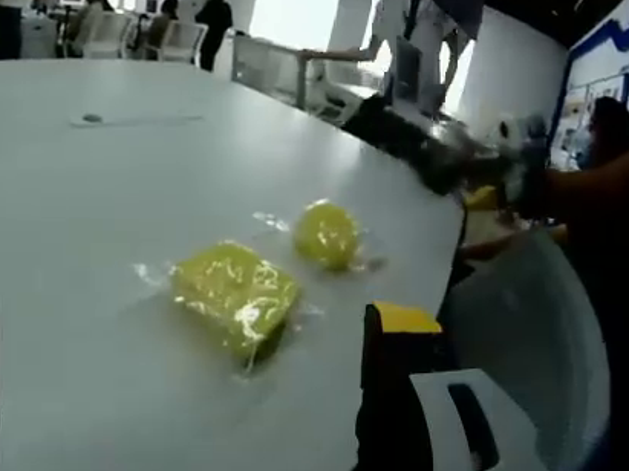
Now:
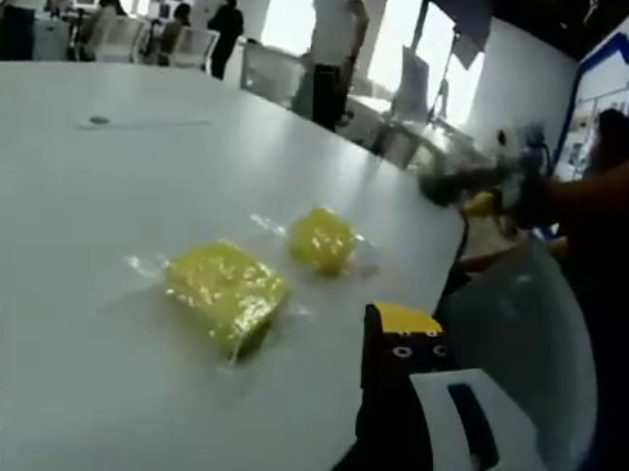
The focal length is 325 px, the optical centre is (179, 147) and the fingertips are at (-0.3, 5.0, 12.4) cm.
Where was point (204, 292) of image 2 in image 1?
[214, 296]
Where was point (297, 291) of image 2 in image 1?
[307, 289]
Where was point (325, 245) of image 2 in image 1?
[331, 240]
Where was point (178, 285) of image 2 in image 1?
[187, 291]
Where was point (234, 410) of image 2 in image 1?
[249, 417]
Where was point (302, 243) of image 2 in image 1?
[308, 240]
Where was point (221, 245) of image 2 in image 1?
[228, 247]
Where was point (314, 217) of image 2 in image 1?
[318, 212]
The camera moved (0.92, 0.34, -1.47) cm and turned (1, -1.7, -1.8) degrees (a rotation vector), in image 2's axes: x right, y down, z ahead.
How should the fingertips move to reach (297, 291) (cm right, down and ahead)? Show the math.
In image 1: (307, 289)
Lens distortion: large, but it has little effect on this depth
Without the rotation = (307, 289) rotated by (-1, 1.7, 1.8) degrees = (315, 302)
Parallax in x = 315 - 297 = 18 px
Pixels from centre = 315 - 179 = 136 px
Depth = (focal length * move right - pixels from centre * move ahead) / parallax = (325 * 0.92 - 136 * (-1.47)) / 18 = (299 - (-199.92)) / 18 = 498.92 / 18 = 27.7 cm
Right of the camera ≈ 11.4 cm
Down from the camera ≈ 13.9 cm
Offset = (right, down, depth) - fingertips = (11.4, 13.9, 27.7) - (-0.3, 5.0, 12.4) = (11.7, 8.9, 15.3) cm
Between the fingers? no
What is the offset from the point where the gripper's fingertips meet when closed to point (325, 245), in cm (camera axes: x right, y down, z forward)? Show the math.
In image 1: (331, 240)
Lens distortion: too large to triangulate
Estimated depth ≈ 31.1 cm
Right of the camera ≈ 15.5 cm
Down from the camera ≈ 10.4 cm
Offset = (right, down, depth) - fingertips = (15.5, 10.4, 31.1) - (-0.3, 5.0, 12.4) = (15.8, 5.4, 18.7) cm
Between the fingers? no
